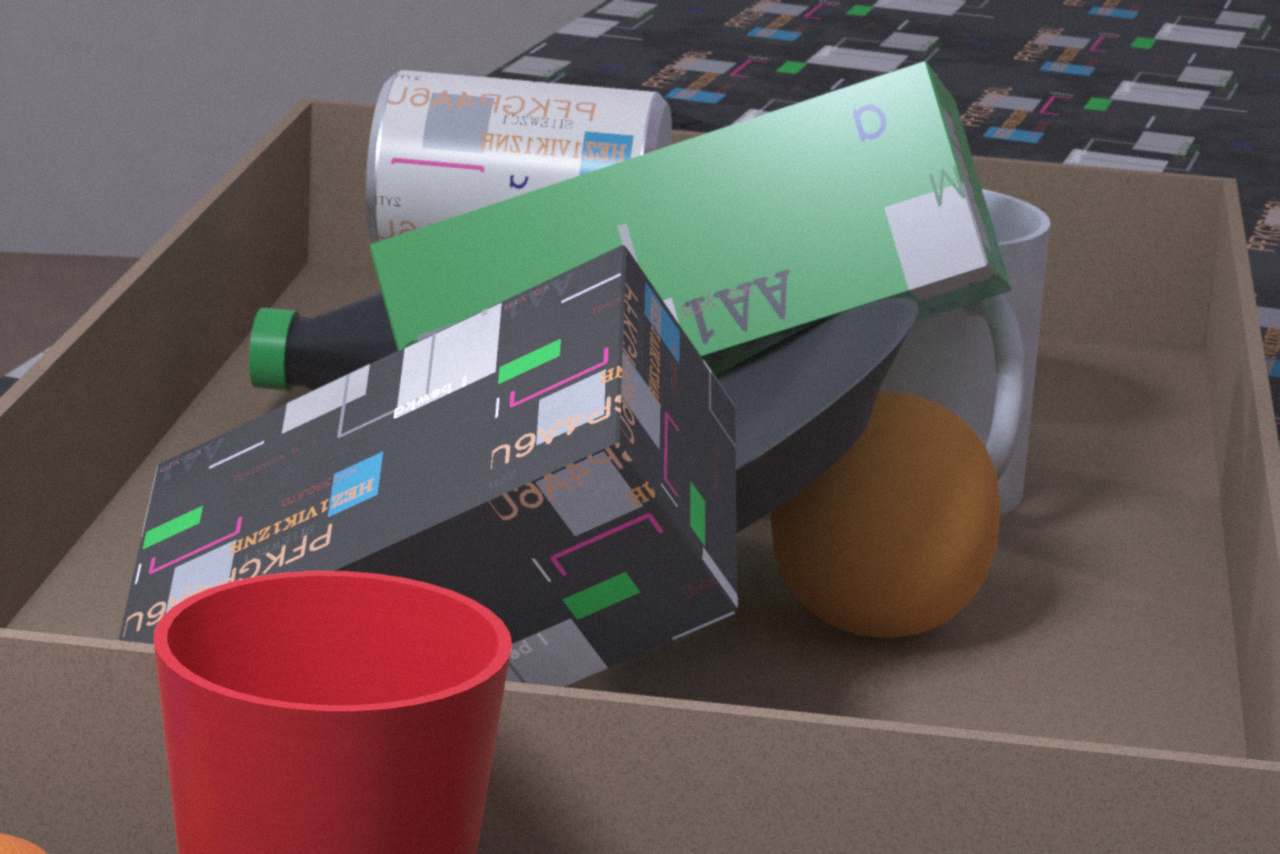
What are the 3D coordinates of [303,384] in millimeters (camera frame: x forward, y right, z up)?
(1217, -125, 16)

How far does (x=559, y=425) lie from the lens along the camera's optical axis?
2.820 ft

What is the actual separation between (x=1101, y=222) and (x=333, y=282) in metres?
0.328

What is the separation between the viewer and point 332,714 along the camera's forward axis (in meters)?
0.732

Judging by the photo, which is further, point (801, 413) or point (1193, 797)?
point (801, 413)

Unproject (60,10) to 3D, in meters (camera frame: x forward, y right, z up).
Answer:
(3.462, -0.610, 0.438)

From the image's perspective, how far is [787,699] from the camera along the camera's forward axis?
102.1cm

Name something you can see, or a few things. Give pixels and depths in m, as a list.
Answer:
- box (738, 224): 1.078 m

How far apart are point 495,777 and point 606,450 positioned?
8.9cm

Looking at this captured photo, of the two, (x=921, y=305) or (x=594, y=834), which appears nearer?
(x=594, y=834)

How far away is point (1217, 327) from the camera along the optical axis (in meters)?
1.321

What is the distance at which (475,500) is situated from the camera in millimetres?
854

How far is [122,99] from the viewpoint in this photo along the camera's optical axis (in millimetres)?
3497

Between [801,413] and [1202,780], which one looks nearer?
[1202,780]

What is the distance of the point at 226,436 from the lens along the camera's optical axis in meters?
0.952

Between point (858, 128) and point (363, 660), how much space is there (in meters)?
0.333

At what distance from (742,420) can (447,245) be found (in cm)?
11.7

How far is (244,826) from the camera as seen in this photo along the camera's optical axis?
749 mm
